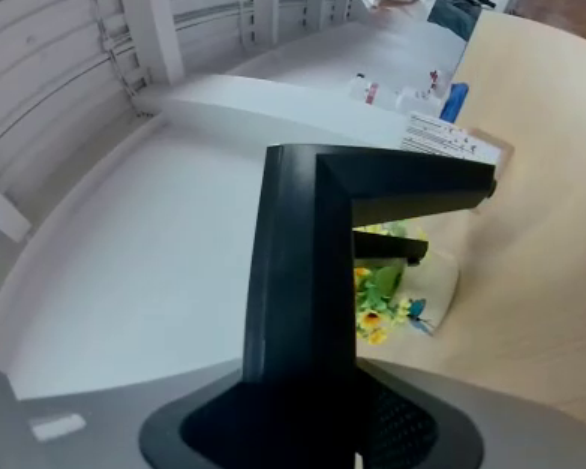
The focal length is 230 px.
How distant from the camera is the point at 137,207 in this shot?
120.8cm

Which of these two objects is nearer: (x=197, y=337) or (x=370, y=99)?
(x=197, y=337)

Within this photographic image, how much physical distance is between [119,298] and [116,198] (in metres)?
0.69

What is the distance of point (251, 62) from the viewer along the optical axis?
7.323ft

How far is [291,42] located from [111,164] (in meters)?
3.14

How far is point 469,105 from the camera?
13.87 inches

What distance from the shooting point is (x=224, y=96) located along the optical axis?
1441 millimetres

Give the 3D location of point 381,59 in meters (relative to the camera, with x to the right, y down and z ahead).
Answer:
(1.266, -2.669, 2.786)

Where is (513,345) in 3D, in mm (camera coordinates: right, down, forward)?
(169, 85, 116)

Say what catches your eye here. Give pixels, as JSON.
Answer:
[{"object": "telephone", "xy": [301, 307]}]

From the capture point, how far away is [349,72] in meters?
2.39

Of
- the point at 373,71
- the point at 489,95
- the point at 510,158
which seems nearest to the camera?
the point at 510,158

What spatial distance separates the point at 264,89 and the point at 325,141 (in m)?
0.70

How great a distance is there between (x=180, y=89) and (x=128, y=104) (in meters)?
0.53

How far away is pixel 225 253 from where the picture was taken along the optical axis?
1054 mm

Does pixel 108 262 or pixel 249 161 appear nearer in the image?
pixel 108 262

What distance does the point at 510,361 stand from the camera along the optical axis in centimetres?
11.0

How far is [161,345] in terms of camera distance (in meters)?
0.82
